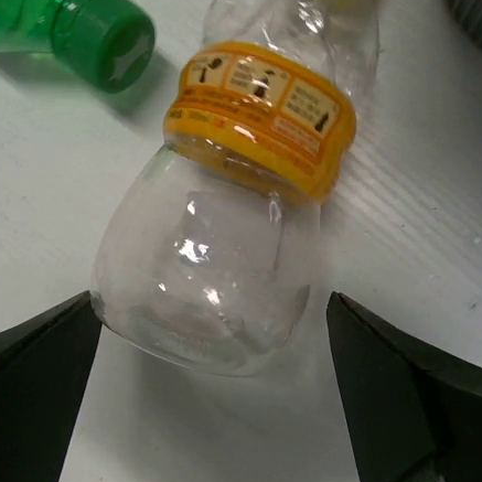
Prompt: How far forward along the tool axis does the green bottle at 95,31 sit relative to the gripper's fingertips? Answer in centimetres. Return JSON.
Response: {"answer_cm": 5.8}

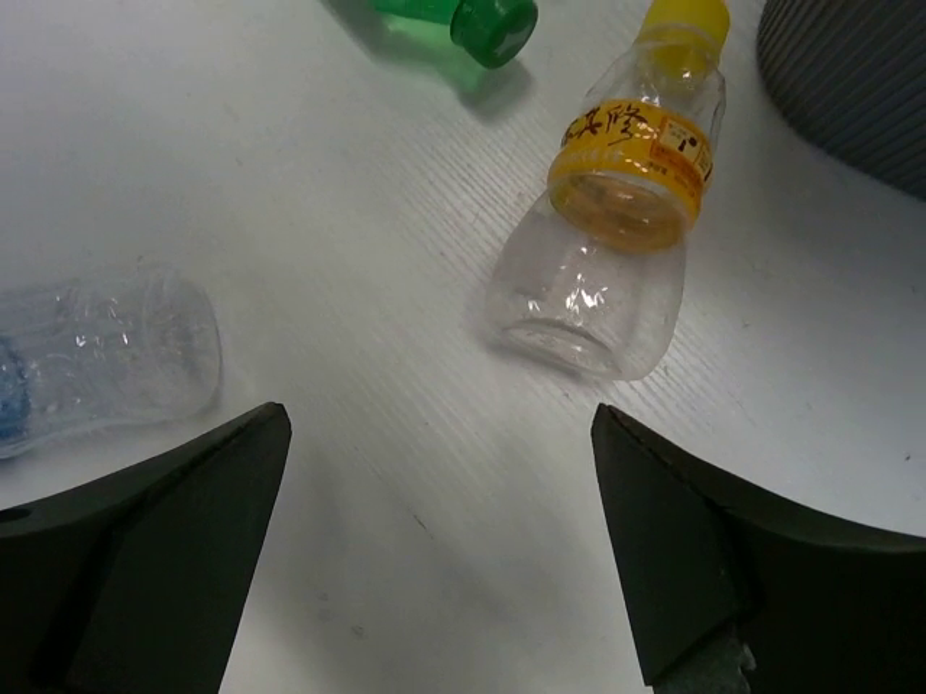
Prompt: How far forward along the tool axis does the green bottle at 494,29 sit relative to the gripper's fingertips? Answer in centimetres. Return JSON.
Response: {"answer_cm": 14.7}

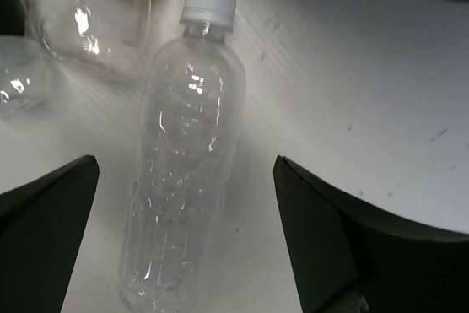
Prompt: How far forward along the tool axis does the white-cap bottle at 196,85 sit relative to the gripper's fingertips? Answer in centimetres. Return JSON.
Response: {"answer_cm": 9.0}

